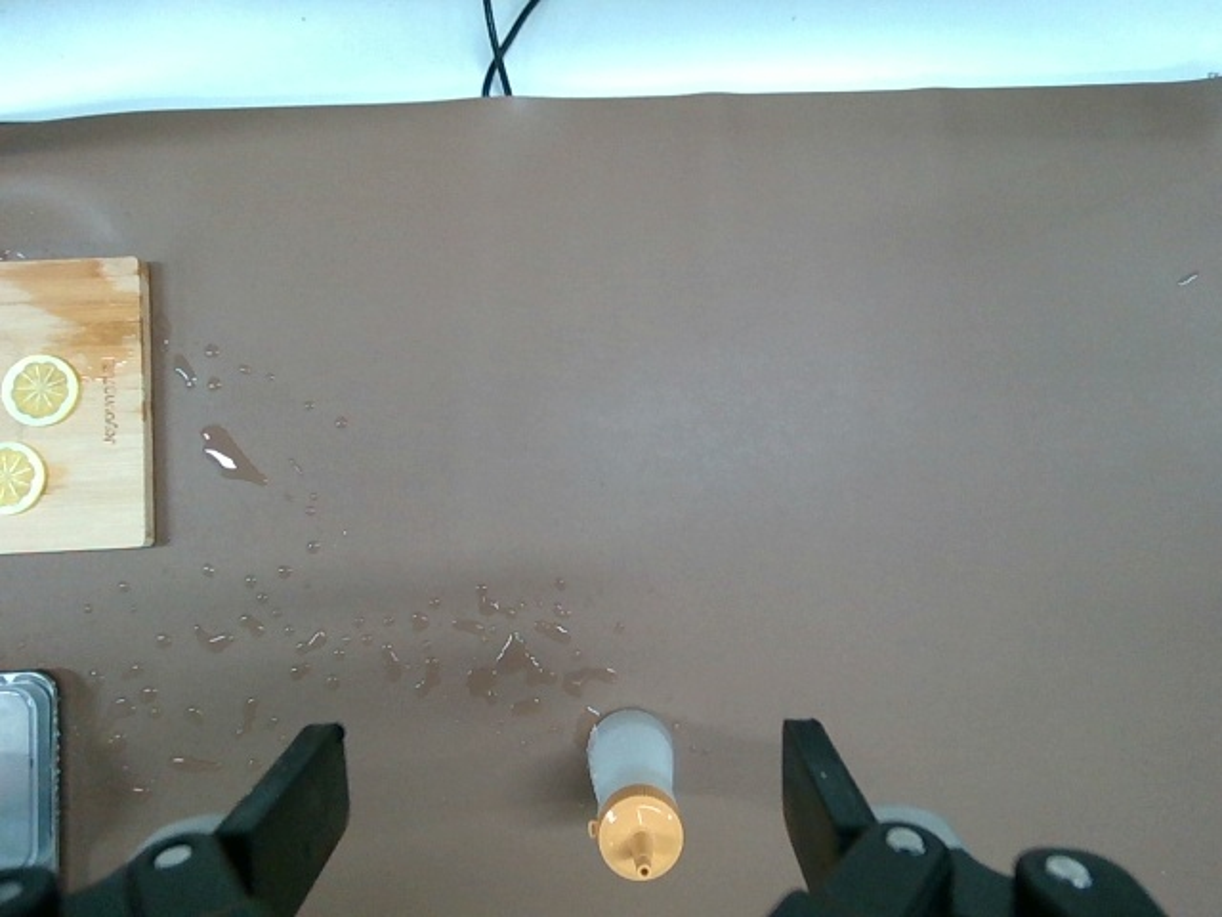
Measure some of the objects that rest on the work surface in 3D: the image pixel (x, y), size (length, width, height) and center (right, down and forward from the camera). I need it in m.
clear bottle with yellow cap: [638, 830], [0.060, 0.060, 0.168], [0.013, 0.227, 0.530] m

